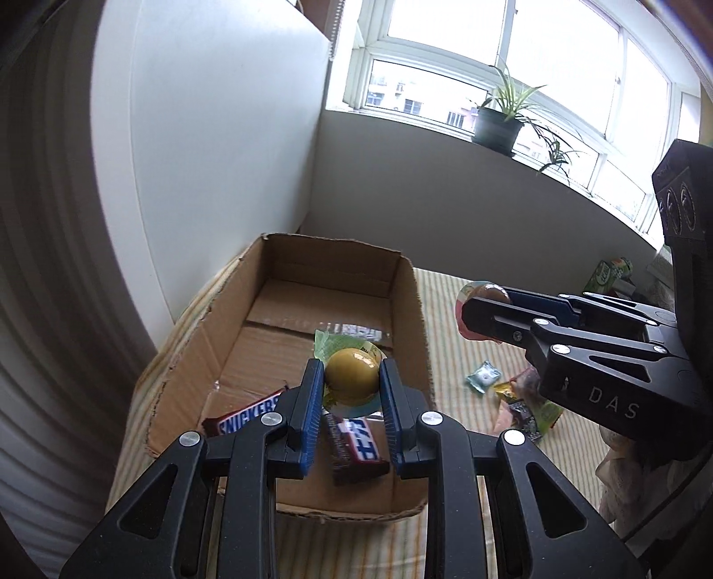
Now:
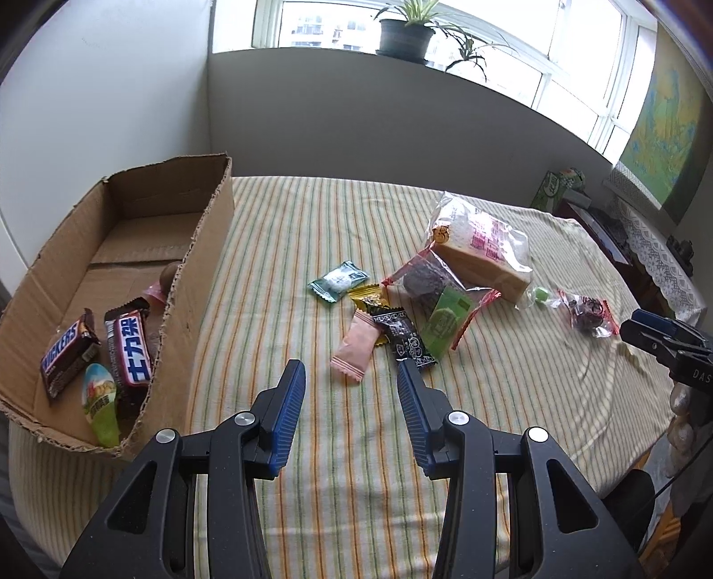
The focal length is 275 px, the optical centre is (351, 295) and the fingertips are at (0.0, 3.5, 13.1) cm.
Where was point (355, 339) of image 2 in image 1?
[503, 421]
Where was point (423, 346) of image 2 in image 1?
[536, 426]
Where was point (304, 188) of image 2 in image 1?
[441, 285]
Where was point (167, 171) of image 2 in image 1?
[338, 250]
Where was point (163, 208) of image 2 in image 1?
[322, 281]
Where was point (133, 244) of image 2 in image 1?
[297, 312]
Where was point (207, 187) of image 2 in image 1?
[374, 275]
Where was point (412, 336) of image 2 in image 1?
[531, 419]
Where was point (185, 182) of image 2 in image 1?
[353, 266]
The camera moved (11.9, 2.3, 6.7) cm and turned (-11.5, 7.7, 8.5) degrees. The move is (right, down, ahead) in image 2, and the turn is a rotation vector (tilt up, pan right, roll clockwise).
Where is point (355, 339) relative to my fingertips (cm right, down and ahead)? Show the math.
Match in image 1: (503, 421)
Lens distortion: too large to triangulate
Depth by eye ~ 17.0 cm
Right of the camera = (x - centre x) * depth / focal length = (355 - 351) * 17.0 / 275 = 0.2 cm
Down from the camera = (y - centre y) * depth / focal length = (339 - 295) * 17.0 / 275 = 2.7 cm
Offset = (right, down, depth) - fingertips = (0.2, 2.7, 17.0) - (0.0, 3.5, 13.1) = (0.2, -0.8, 3.9) cm
If I closed now, would that point be between the fingertips? no
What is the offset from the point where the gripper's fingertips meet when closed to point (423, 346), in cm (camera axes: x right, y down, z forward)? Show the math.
Match in image 1: (536, 426)
Lens distortion: too large to triangulate
Depth by eye ~ 17.6 cm
Right of the camera ~ 4.8 cm
Down from the camera ~ 3.4 cm
Offset = (right, down, depth) - fingertips = (4.8, 3.4, 17.6) - (0.0, 3.5, 13.1) = (4.8, -0.1, 4.5) cm
If I closed now, would that point be between the fingertips? no
